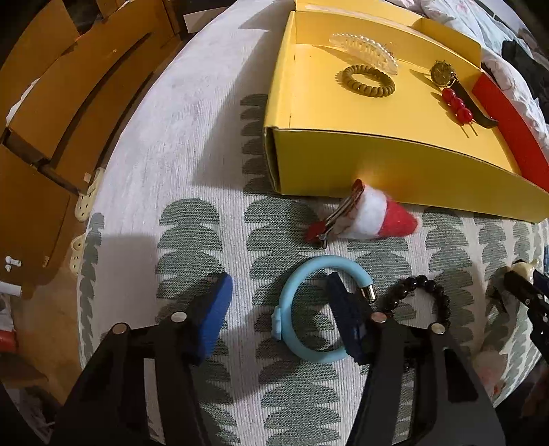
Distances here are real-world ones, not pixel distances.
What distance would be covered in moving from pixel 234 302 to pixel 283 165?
81 mm

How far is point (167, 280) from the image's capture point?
11.8 cm

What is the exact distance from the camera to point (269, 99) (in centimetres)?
8.6

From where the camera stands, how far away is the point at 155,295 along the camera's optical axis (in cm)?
11.5

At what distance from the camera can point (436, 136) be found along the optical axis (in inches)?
5.44

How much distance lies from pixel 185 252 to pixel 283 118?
97 mm

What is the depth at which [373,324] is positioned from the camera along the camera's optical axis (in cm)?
7.1

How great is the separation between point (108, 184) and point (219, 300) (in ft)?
0.59

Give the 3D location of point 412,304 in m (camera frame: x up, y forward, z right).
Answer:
(-0.055, 0.114, 0.093)

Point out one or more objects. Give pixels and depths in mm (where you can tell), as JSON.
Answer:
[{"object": "black bead bracelet", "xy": [422, 292]}, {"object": "Santa hat clip", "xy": [371, 216], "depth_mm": 92}, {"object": "yellow box", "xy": [377, 165], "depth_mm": 92}, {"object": "pearl clip", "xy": [364, 55], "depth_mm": 176}, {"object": "light blue bracelet", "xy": [292, 329]}]

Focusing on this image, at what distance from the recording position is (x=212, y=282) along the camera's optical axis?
119mm

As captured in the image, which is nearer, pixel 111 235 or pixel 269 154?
pixel 269 154

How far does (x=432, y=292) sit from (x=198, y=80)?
0.29m

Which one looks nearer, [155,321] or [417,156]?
[417,156]

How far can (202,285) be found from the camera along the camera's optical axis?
0.12 metres

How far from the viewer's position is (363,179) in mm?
104

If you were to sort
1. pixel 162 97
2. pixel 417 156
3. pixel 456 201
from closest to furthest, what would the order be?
pixel 417 156
pixel 456 201
pixel 162 97

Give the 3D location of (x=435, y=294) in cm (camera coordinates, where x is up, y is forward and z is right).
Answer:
(-5.0, 11.2, 11.3)
